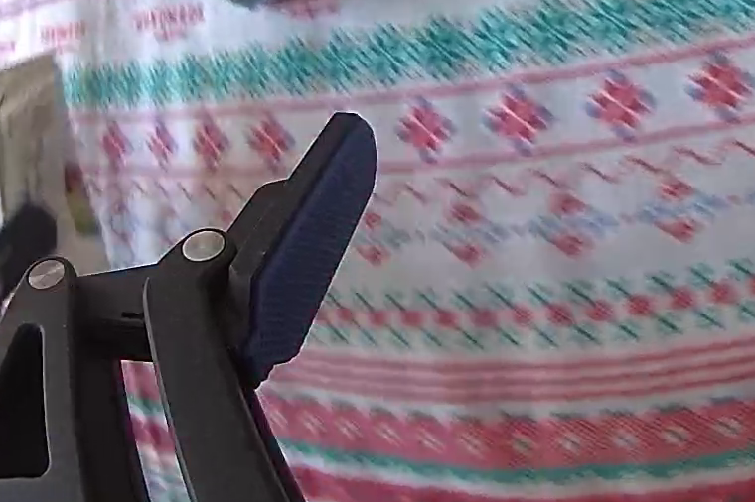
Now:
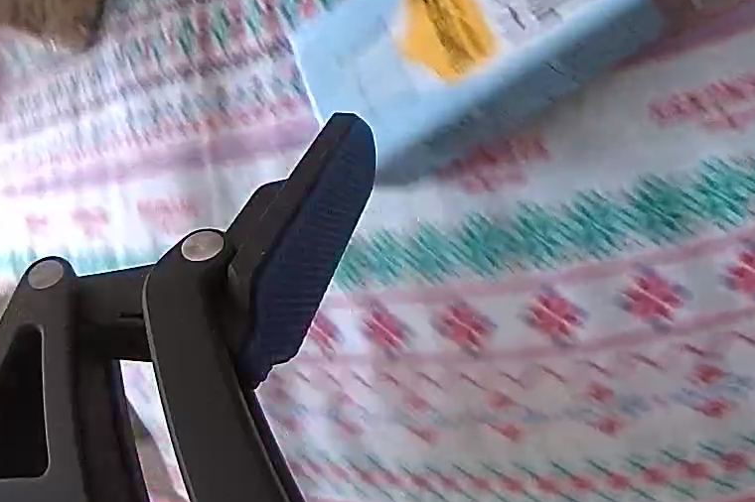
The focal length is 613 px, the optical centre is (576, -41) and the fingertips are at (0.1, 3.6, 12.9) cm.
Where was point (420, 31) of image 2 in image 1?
out of view
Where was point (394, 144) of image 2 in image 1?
out of view
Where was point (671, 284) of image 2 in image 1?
[441, 118]
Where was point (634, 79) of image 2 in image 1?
out of view
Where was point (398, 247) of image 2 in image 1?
[232, 64]
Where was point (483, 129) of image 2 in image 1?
out of view
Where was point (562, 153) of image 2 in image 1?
out of view
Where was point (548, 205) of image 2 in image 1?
[354, 35]
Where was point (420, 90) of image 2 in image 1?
out of view
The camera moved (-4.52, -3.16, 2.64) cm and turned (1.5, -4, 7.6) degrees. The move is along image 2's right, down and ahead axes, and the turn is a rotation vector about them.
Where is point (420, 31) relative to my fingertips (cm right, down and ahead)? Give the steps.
Same point in image 1: out of view, so can't triangulate
Estimated depth ≈ 14.4 cm
Right of the camera = (x - centre x) × depth / focal length = (420 - 576) × 14.4 / 613 = -3.7 cm
Down from the camera = (y - centre y) × depth / focal length = (31 - (-41)) × 14.4 / 613 = 1.7 cm
From the fingertips = (right, down, depth) - fingertips = (-3.7, 1.7, 14.4) - (0.1, 3.6, 12.9) = (-3.8, -1.9, 1.5) cm
Is that point where the fingertips would close? no
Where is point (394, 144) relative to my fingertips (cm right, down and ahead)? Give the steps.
Same point in image 1: out of view, so can't triangulate
Estimated depth ≈ 13.7 cm
Right of the camera ≈ -4.3 cm
Down from the camera ≈ 4.4 cm
From the fingertips = (right, down, depth) - fingertips = (-4.3, 4.4, 13.7) - (0.1, 3.6, 12.9) = (-4.4, 0.8, 0.8) cm
Is that point where the fingertips would close? maybe
